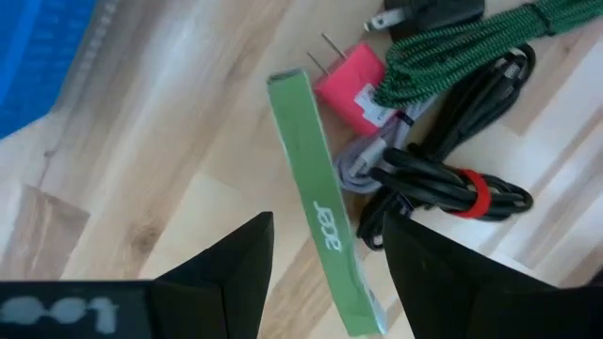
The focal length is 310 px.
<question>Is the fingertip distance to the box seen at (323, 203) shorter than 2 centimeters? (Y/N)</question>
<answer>Y</answer>
